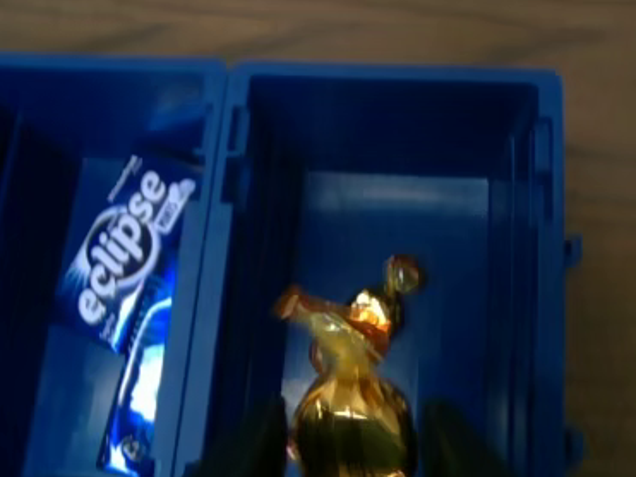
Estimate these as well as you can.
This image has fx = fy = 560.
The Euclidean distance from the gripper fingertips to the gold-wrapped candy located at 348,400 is 13 mm.
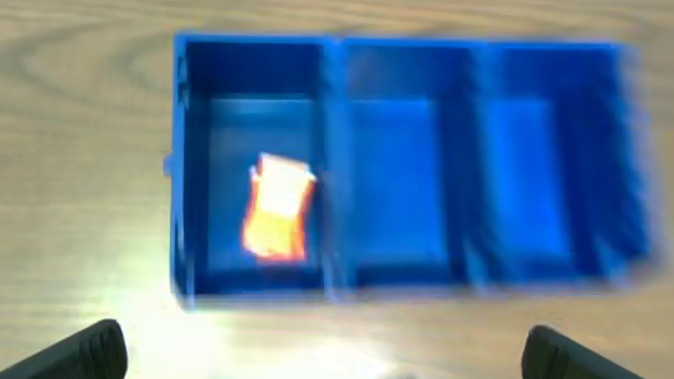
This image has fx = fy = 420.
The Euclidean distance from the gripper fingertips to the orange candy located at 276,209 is 194 mm.
